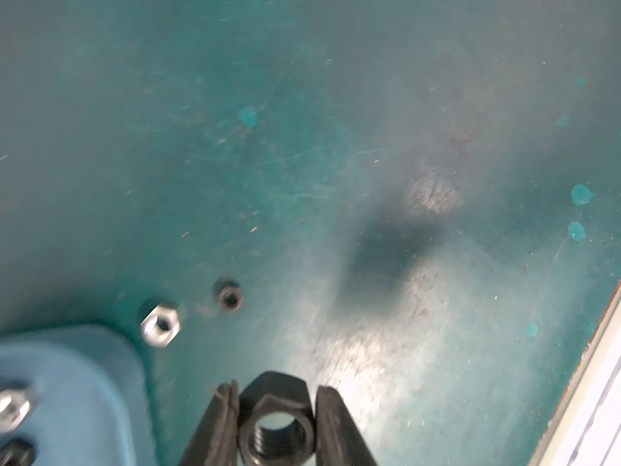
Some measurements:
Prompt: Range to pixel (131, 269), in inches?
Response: About 8.0 inches

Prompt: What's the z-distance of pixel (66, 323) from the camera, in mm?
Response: About 196 millimetres

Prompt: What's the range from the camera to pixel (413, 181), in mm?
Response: About 245 millimetres

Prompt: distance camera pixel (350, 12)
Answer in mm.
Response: About 228 millimetres

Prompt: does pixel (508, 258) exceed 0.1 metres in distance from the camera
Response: Yes

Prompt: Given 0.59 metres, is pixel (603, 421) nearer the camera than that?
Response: Yes

